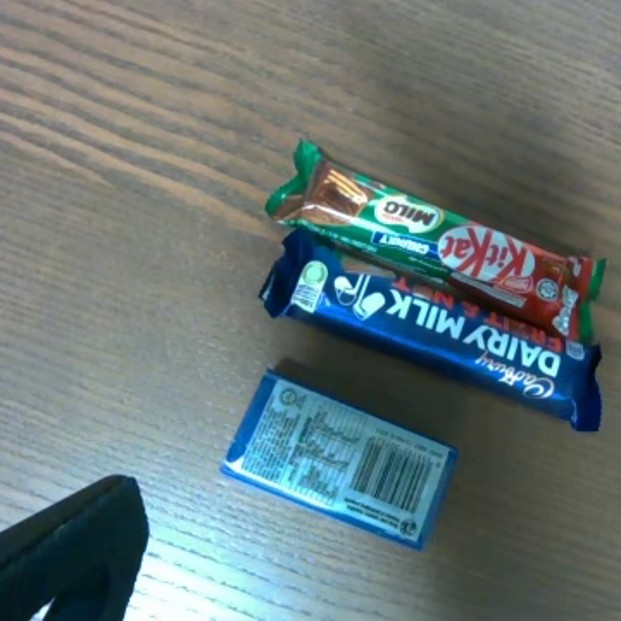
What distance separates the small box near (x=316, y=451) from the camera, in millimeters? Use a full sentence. The distance from the camera to the small box near (x=316, y=451) is 197 millimeters.
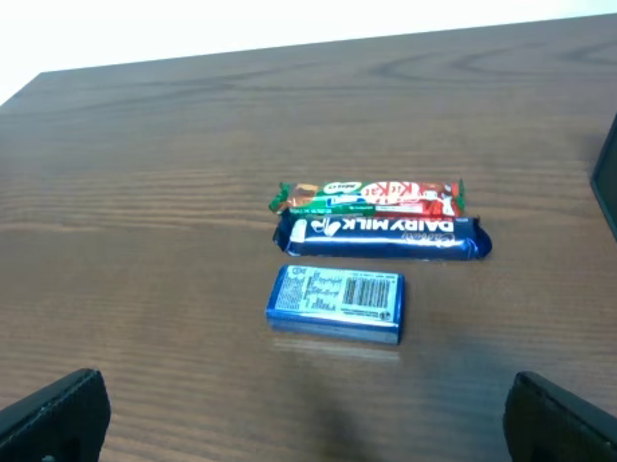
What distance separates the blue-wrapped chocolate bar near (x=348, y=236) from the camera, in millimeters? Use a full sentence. The distance from the camera to the blue-wrapped chocolate bar near (x=348, y=236) is 294 millimeters.
